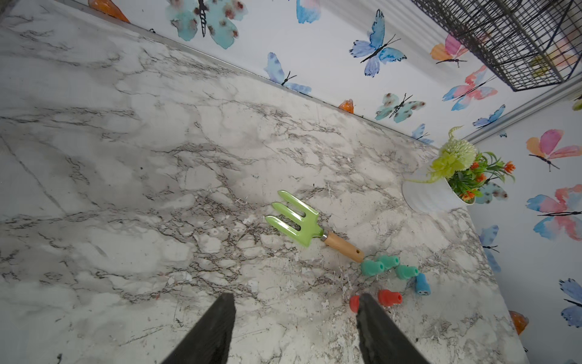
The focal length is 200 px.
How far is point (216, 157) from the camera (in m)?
0.343
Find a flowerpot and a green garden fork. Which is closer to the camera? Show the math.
Flowerpot: pixel (429, 197), depth: about 48.5 cm
Green garden fork: pixel (310, 230), depth: about 36.7 cm
Depths: 36.7 < 48.5
Closer to the camera: green garden fork
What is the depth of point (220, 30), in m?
0.395
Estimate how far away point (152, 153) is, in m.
0.300
